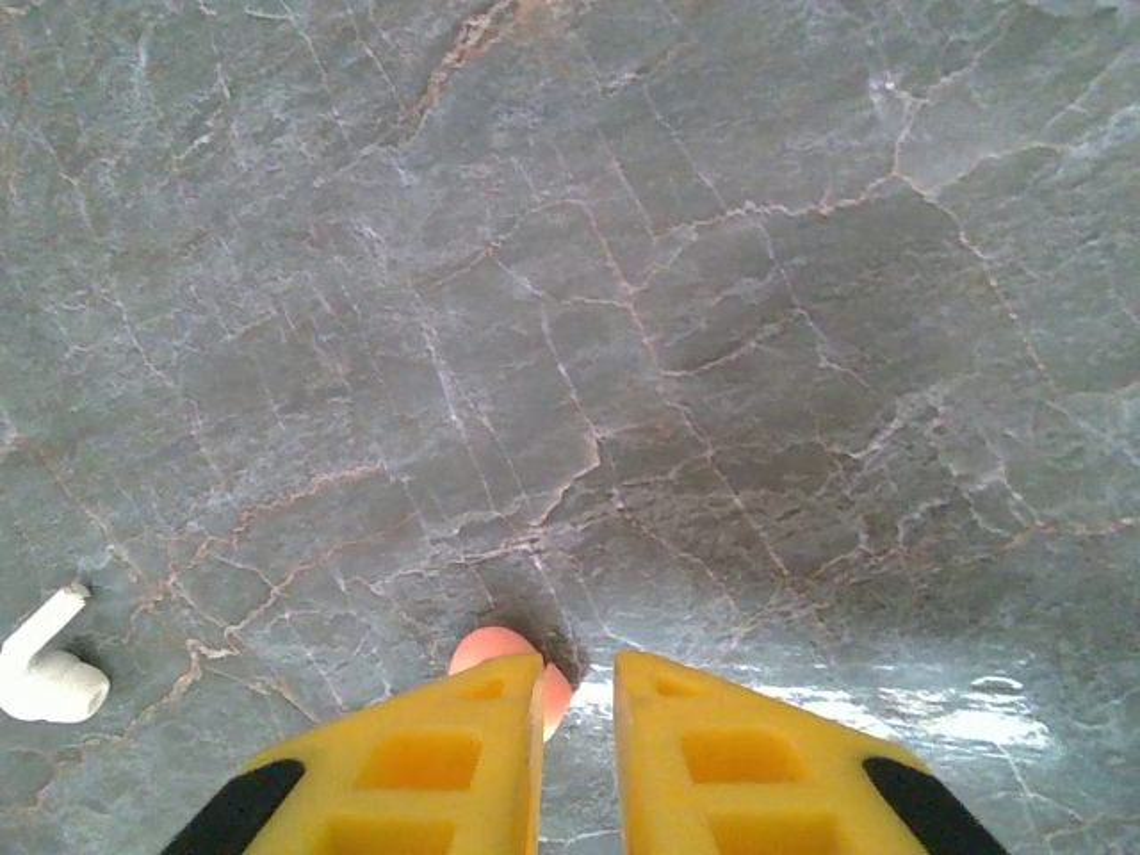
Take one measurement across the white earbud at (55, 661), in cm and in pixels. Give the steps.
Physical size ≈ 2.9 cm
Endpoints: (55, 594), (55, 722)
Size in pixels = 722 - 594 = 128 px
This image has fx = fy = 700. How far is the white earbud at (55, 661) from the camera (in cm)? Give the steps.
Distance = focal length × physical size / size in pixels = 700 × 2.9 / 128 = 15.9 cm
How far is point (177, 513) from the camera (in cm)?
14.6
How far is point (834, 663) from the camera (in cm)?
10.7
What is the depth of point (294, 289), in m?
0.126
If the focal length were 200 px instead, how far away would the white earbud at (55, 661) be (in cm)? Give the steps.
Distance = focal length × physical size / size in pixels = 200 × 2.9 / 128 = 4.5 cm
